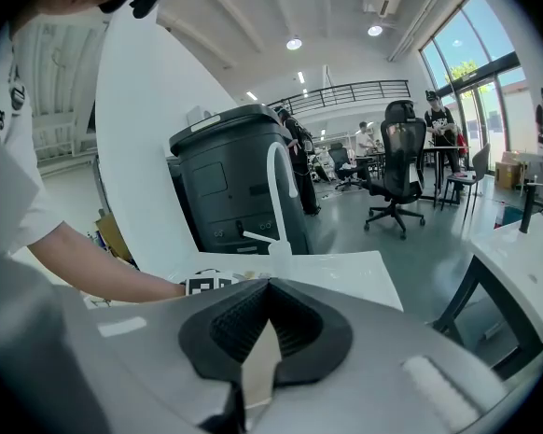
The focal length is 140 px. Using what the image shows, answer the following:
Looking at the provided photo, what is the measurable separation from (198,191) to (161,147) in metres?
0.258

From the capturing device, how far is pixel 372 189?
119.5cm

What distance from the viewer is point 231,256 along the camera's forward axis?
1.673 feet

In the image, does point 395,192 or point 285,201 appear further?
point 395,192

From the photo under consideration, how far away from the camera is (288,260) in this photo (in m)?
0.338

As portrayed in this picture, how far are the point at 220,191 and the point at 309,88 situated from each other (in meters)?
6.285

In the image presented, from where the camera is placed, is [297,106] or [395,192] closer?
[395,192]

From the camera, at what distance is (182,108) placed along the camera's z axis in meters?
1.419

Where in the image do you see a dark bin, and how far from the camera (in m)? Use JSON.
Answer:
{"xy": [237, 185], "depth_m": 0.549}

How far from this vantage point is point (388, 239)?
1121mm

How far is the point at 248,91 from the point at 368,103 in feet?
14.733

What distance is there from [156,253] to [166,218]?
5.71 inches

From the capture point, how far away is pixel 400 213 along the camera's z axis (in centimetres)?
120.9

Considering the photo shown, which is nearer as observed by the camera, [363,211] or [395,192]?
[395,192]

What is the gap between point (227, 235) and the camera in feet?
2.053

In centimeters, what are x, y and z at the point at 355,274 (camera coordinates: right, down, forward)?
(21.2, 14.9, 31.8)

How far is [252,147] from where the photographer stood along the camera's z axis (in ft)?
1.657

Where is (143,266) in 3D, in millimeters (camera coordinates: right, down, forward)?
(-486, 194, 411)
